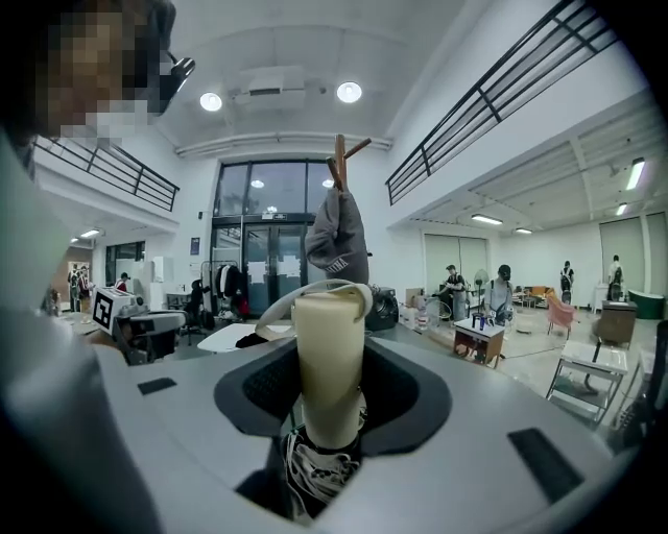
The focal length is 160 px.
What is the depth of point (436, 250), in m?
4.098
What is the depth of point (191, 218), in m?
3.149
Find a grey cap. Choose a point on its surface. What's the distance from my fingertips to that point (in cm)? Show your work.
Where the fingertips would meet: at (325, 337), depth ≈ 10.7 cm
Grey cap: at (335, 242), depth ≈ 32.9 cm
Ahead = object depth - fingertip depth = 32.9 - 10.7 = 22.2 cm
Right of the fingertips ≈ 0.8 cm
Down from the fingertips ≈ -9.7 cm
Straight-line distance = √(ahead² + right² + down²) = √(22.2² + 0.8² + (-9.7)²) = 24.2 cm
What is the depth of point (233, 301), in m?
3.108
